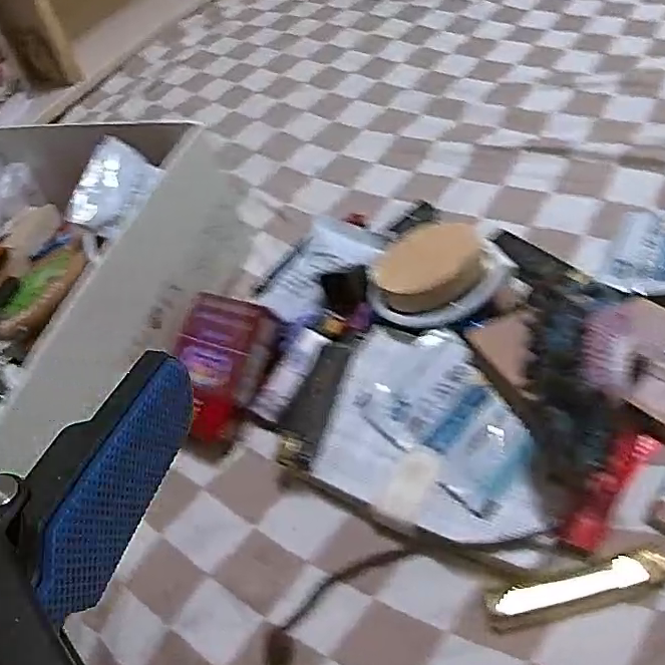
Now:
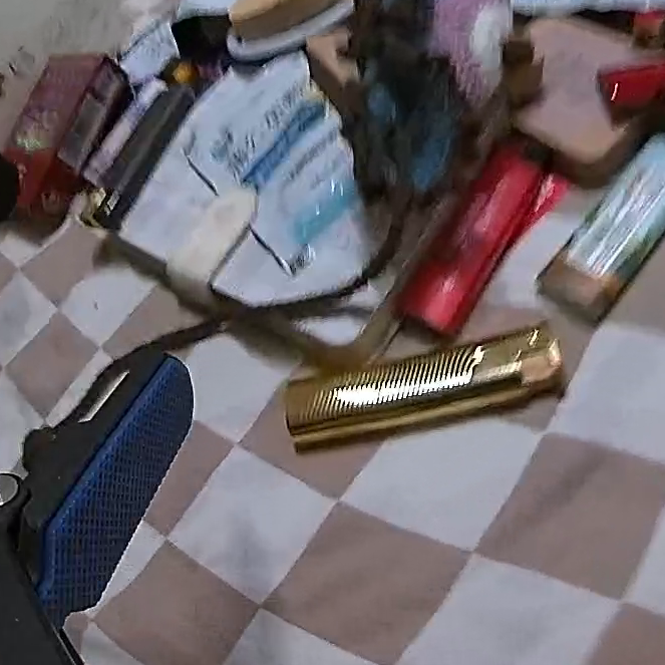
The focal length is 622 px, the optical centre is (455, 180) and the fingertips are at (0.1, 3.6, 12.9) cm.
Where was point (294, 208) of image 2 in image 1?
[478, 471]
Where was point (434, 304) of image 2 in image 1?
[579, 532]
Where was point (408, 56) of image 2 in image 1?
[578, 389]
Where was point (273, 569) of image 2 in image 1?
out of view
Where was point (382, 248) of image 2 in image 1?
[563, 513]
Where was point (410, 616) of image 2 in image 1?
out of view
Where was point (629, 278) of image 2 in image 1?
out of view
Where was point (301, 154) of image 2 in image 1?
[476, 429]
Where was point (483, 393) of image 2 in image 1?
[618, 590]
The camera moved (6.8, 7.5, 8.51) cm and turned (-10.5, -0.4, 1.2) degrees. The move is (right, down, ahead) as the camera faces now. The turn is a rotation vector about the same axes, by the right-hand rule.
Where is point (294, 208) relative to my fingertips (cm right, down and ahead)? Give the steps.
In image 1: (478, 471)
Lens distortion: significant, but it mostly cancels in the depth
With the camera's turn undone = (478, 471) rotated by (10.5, 0.4, -1.2) degrees = (485, 341)
Shift in x = 485 − 294 = 191 px
Pixels from centre = 485 − 455 = 30 px
Depth = (focal length × move right − pixels from centre × move ahead) ÷ shift = (622 × 6.8 − 30 × 8.51) ÷ 191 = (4229.6 − 255.3) ÷ 191 = 3974.3 ÷ 191 = 20.8 cm
Right of the camera = (x − centre x) × depth ÷ focal length = (294 − 455) × 20.8 ÷ 622 = -5.4 cm
Down from the camera = (y − centre y) × depth ÷ focal length = (208 − 180) × 20.8 ÷ 622 = 0.9 cm
From the fingertips = (right, down, depth) − fingertips = (-5.4, 0.9, 20.8) − (0.1, 3.6, 12.9) = (-5.5, -2.7, 7.9) cm
Would the fingertips close on that exact spot? no
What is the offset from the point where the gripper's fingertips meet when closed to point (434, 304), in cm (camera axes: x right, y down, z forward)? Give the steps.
In image 1: (579, 532)
Lens distortion: too large to triangulate
Estimated depth ≈ 18.0 cm
Right of the camera = (x − centre x) × depth ÷ focal length = (434 − 455) × 18.0 ÷ 622 = -0.6 cm
Down from the camera = (y − centre y) × depth ÷ focal length = (304 − 180) × 18.0 ÷ 622 = 3.6 cm
From the fingertips = (right, down, depth) − fingertips = (-0.6, 3.6, 18.0) − (0.1, 3.6, 12.9) = (-0.7, 0.0, 5.1) cm
Would the fingertips close on that exact spot? no
